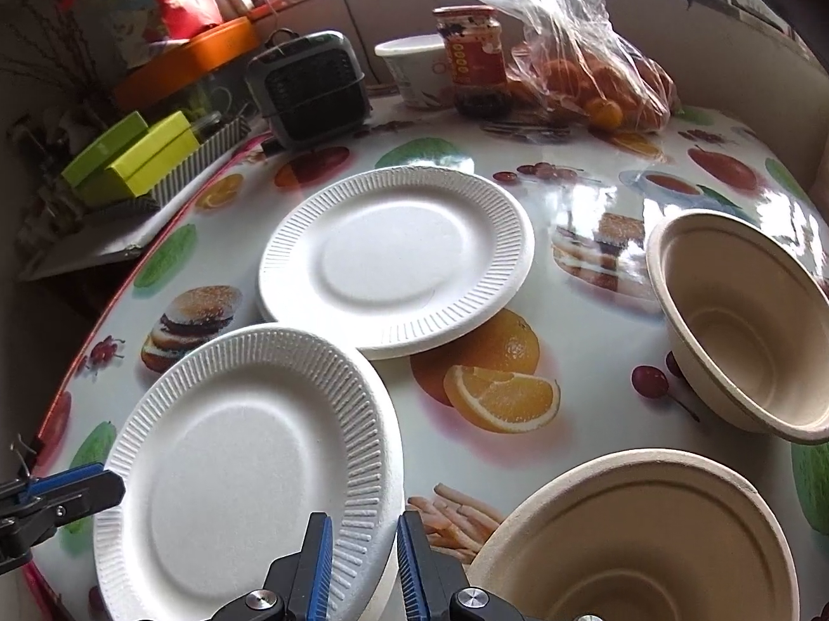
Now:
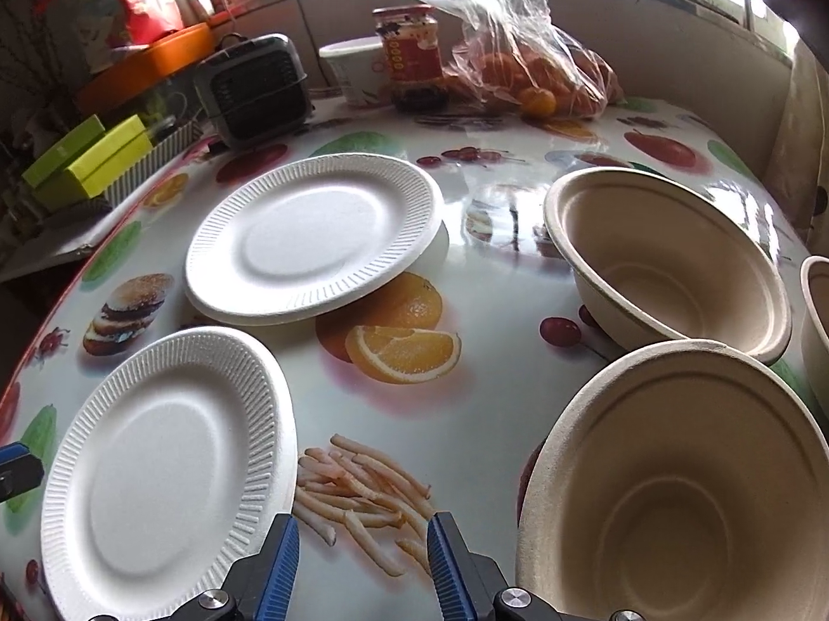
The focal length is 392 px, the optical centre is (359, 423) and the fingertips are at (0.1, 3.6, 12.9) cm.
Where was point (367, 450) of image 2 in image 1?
[472, 501]
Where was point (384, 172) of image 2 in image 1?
[465, 189]
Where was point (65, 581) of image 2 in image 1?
[125, 598]
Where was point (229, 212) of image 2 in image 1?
[301, 224]
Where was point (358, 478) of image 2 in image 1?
[463, 530]
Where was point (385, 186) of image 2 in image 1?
[468, 206]
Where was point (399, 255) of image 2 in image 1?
[495, 290]
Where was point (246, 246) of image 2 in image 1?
[324, 264]
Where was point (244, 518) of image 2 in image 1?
[347, 546]
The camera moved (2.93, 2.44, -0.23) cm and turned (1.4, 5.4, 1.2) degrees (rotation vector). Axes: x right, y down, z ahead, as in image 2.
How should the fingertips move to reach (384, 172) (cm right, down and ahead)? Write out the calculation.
In image 1: (465, 189)
Lens distortion: too large to triangulate
Depth: about 23.7 cm
Right of the camera: about 1.8 cm
Down from the camera: about -17.9 cm
From the fingertips = (right, down, depth) - fingertips = (1.8, -17.9, 23.7) - (0.1, 3.6, 12.9) = (1.7, -21.5, 10.8) cm
Between the fingers? no
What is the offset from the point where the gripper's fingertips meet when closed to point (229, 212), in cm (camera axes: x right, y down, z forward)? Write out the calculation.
In image 1: (301, 224)
Lens distortion: too large to triangulate
Depth: about 25.3 cm
Right of the camera: about -9.8 cm
Down from the camera: about -15.9 cm
From the fingertips = (right, down, depth) - fingertips = (-9.8, -15.9, 25.3) - (0.1, 3.6, 12.9) = (-9.9, -19.5, 12.4) cm
Between the fingers? no
